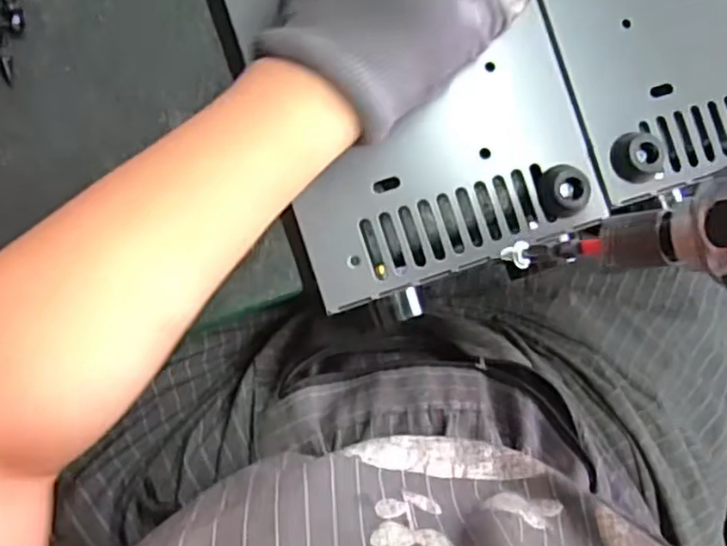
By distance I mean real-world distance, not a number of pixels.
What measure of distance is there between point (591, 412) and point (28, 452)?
1.192 feet

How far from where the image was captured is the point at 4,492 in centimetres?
24.0

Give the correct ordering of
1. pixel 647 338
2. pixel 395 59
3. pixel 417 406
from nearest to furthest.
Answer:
pixel 395 59, pixel 417 406, pixel 647 338

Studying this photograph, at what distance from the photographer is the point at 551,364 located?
499mm

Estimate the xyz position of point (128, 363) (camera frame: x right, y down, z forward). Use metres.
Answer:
(-0.088, 0.033, 0.260)

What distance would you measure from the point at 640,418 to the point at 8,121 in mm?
421

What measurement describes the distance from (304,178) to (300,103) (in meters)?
0.031

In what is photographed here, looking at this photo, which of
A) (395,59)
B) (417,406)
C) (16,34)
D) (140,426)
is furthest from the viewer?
(140,426)

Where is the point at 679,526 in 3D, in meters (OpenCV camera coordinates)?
(0.208, 0.165, 0.457)

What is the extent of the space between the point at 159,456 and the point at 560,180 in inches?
11.08

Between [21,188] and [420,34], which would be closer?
[420,34]

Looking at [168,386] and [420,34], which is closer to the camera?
[420,34]

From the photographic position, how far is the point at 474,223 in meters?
0.333

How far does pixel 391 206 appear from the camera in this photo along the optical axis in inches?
12.90

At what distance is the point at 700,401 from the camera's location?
0.479 m

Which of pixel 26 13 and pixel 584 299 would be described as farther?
pixel 584 299

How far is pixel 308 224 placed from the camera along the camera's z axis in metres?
0.323

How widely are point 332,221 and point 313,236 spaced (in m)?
0.011

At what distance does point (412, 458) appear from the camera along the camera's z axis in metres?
0.309

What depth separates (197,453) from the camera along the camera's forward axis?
1.308ft

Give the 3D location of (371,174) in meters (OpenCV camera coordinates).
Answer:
(0.004, -0.048, 0.326)

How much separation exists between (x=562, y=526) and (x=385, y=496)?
0.073 m

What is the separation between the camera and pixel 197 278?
0.877 feet
